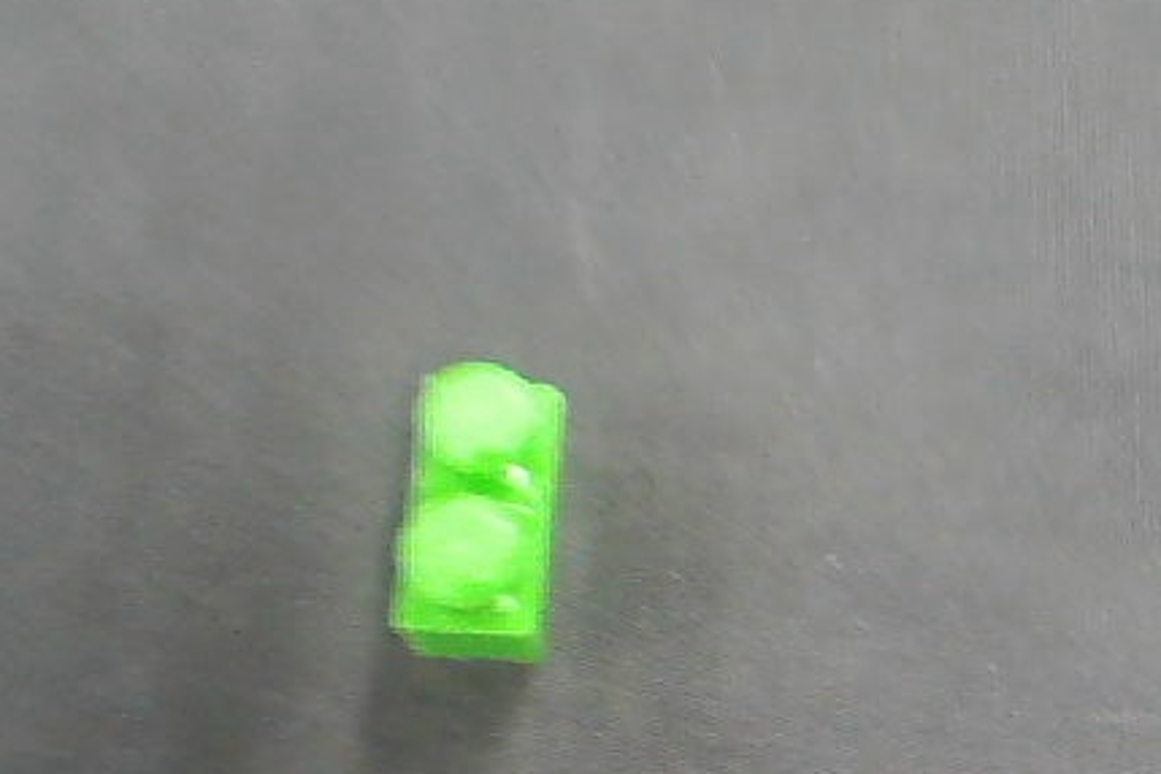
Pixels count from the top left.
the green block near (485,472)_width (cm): 3.3
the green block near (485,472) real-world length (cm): 6.7
